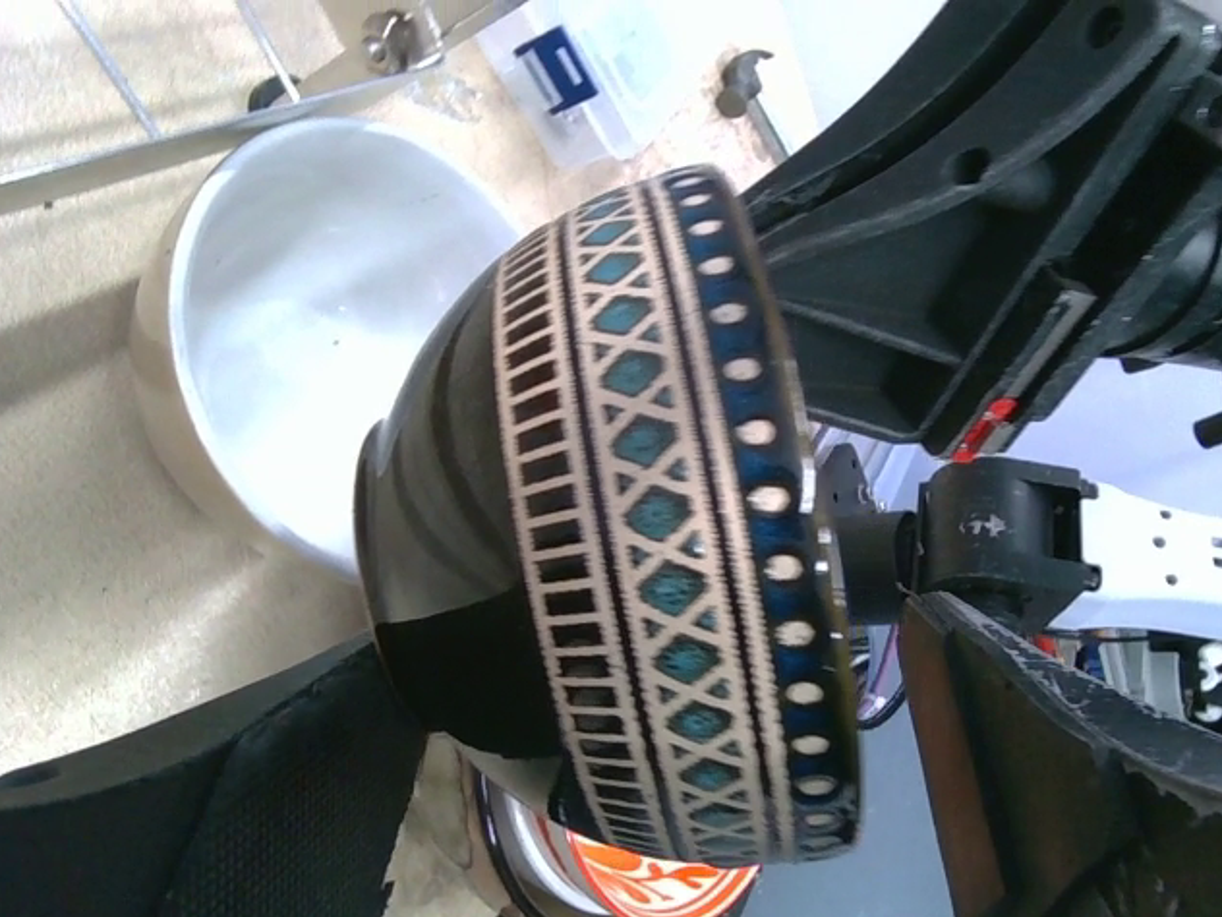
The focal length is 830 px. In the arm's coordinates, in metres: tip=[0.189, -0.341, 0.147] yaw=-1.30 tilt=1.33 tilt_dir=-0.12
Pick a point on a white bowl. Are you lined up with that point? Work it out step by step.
White bowl: pixel (333, 236)
Going straight down, the gripper lands at: (261, 645)
Offset right in the image: about -0.012 m, ignoring height (the point only appears right of the landing spot because of the viewpoint)
Offset up in the image: about 0.109 m
Image right, in the arm's axes = (cos(yaw), sin(yaw)) = (cos(-1.30), sin(-1.30)) = (0.267, -0.964)
Image up, in the arm's axes = (-sin(yaw), cos(yaw)) = (0.964, 0.267)
Move = offset right * image right + offset up * image up = -0.012 * (0.267, -0.964) + 0.109 * (0.964, 0.267) = (0.102, 0.041) m
Target = tip + move = (0.189, -0.341) + (0.102, 0.041) = (0.291, -0.300) m
Length of the move = sqrt(0.102^2 + 0.041^2) = 0.110 m
Lined up (within 0.02 m)? 0.110 >= 0.02, so no
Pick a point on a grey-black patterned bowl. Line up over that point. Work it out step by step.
Grey-black patterned bowl: pixel (600, 546)
Going straight down, the gripper lands at: (261, 645)
Offset right in the image: about -0.056 m, ignoring height (the point only appears right of the landing spot because of the viewpoint)
Offset up in the image: about 0.000 m
Image right, in the arm's axes = (cos(yaw), sin(yaw)) = (cos(-1.30), sin(-1.30)) = (0.267, -0.964)
Image up, in the arm's axes = (-sin(yaw), cos(yaw)) = (0.964, 0.267)
Move = offset right * image right + offset up * image up = -0.056 * (0.267, -0.964) + 0.000 * (0.964, 0.267) = (-0.015, 0.054) m
Target = tip + move = (0.189, -0.341) + (-0.015, 0.054) = (0.174, -0.287) m
Length of the move = sqrt((-0.015)^2 + 0.054^2) = 0.056 m
Lined up to begin with (within 0.02 m)? 0.056 >= 0.02, so no
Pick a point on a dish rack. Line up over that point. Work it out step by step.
Dish rack: pixel (401, 37)
Going straight down, the gripper lands at: (261, 645)
Offset right in the image: about -0.028 m, ignoring height (the point only appears right of the landing spot because of the viewpoint)
Offset up in the image: about 0.141 m
Image right, in the arm's axes = (cos(yaw), sin(yaw)) = (cos(-1.30), sin(-1.30)) = (0.267, -0.964)
Image up, in the arm's axes = (-sin(yaw), cos(yaw)) = (0.964, 0.267)
Move = offset right * image right + offset up * image up = -0.028 * (0.267, -0.964) + 0.141 * (0.964, 0.267) = (0.128, 0.065) m
Target = tip + move = (0.189, -0.341) + (0.128, 0.065) = (0.317, -0.276) m
Length of the move = sqrt(0.128^2 + 0.065^2) = 0.144 m
Lined up to begin with (within 0.02 m)? 0.144 >= 0.02, so no
